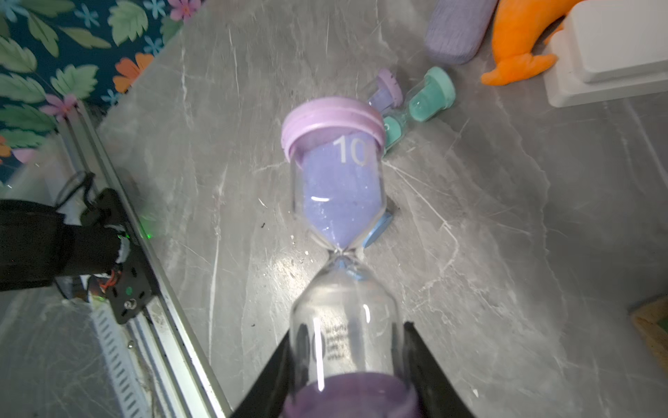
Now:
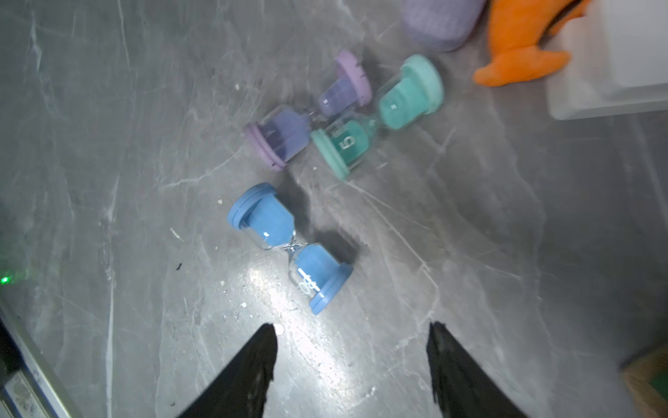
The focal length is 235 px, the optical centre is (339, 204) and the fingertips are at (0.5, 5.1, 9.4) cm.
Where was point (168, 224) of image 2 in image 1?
[257, 196]
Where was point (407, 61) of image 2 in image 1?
[428, 72]
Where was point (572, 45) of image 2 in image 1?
[556, 49]
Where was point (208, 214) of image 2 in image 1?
[284, 188]
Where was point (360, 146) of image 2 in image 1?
[394, 134]
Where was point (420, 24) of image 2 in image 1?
[438, 46]
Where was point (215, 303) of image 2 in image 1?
[286, 251]
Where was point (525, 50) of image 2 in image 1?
[520, 57]
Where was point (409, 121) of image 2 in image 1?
[431, 114]
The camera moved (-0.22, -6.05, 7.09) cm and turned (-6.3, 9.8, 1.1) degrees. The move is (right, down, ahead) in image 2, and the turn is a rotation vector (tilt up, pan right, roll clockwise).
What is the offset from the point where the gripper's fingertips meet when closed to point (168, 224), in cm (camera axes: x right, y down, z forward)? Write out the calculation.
Match in image 1: (257, 196)
Lens distortion: small
With the camera's turn undone = (257, 196) rotated by (6.3, -9.8, -1.1) degrees = (207, 170)
Parallax in y = 170 - 224 = -54 px
Pixels from centre = 170 - 204 = -34 px
Depth = (focal length * move down - pixels from centre * move ahead) / parallax = (235 * (-6.05) - (-34) * 7.09) / (-54) = (-1421.75 - (-241.06)) / (-54) = -1180.69 / (-54) = 21.9 cm
Right of the camera: about -16.0 cm
Down from the camera: about 1.7 cm
From the fingertips = (right, down, depth) - fingertips = (-16.0, 1.7, 21.9) - (0.5, 5.1, 9.4) = (-16.5, -3.4, 12.5) cm
Would closing now pinch that exact spot? no
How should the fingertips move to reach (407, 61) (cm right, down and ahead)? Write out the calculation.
Match in image 1: (428, 72)
Lens distortion: small
With the camera's turn undone = (428, 72) rotated by (6.3, -9.8, -1.1) degrees = (386, 42)
Parallax in x = 386 - 407 = -21 px
Pixels from centre = 386 - 339 = 47 px
Depth = (focal length * move right - pixels from centre * move ahead) / parallax = (235 * (-0.22) - 47 * 7.09) / (-21) = (-51.7 - 333.23) / (-21) = -384.93 / (-21) = 18.3 cm
Right of the camera: about 5.3 cm
Down from the camera: about -10.4 cm
From the fingertips = (right, down, depth) - fingertips = (5.3, -10.4, 18.3) - (0.5, 5.1, 9.4) = (4.8, -15.5, 8.9) cm
Would closing now pinch that exact spot? no
